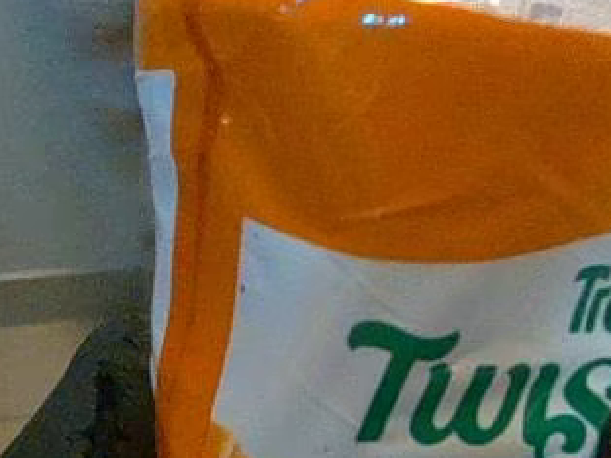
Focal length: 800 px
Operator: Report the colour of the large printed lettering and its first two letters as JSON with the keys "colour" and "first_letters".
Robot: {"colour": "green", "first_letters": "Tw"}
Operator: dist the spot at (404,394) to the spot at pixel (16,457)?
Robot: 3.2 centimeters
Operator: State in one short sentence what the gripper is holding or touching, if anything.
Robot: It isn't clear whether the gripper is holding or touching anything, though a packaged item is right in front of it.
Operator: Checking: how far is the spot at pixel (506,453) from the spot at pixel (329,337)?
Robot: 1.6 centimeters
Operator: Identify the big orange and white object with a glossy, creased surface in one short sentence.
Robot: It is a plastic bag or package of some product.
Operator: Find the distance between the spot at pixel (547,120) and the spot at pixel (557,226).
Robot: 0.8 centimeters
Operator: What depth does the camera see the spot at pixel (329,337) at?
Robot: 5.8 centimeters
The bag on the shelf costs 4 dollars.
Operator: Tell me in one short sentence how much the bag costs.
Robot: The bag costs 4 dollars.
